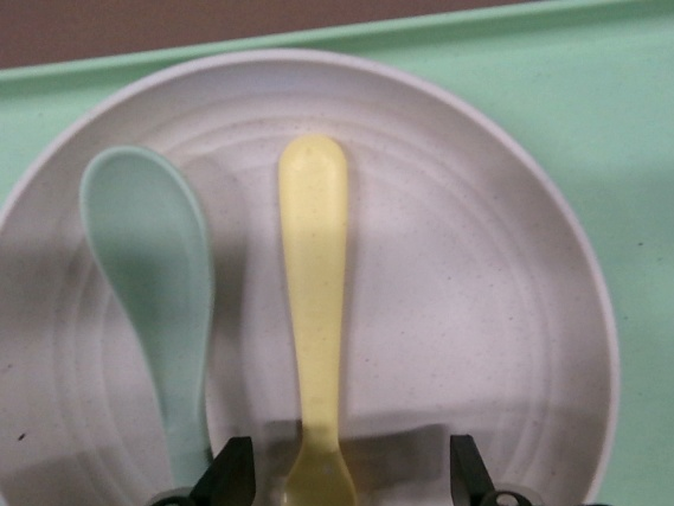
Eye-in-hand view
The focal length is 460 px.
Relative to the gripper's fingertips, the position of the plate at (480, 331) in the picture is higher.
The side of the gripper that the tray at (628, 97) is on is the right.
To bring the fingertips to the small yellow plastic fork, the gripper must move 1.0 cm to the left, 1.3 cm down and 1.1 cm back.
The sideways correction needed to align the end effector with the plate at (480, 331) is 4.5 cm to the right.
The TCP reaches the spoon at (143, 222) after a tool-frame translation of 6.3 cm to the left, 8.2 cm up and 1.2 cm back.
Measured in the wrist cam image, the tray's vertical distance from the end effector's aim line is 12.3 cm up.
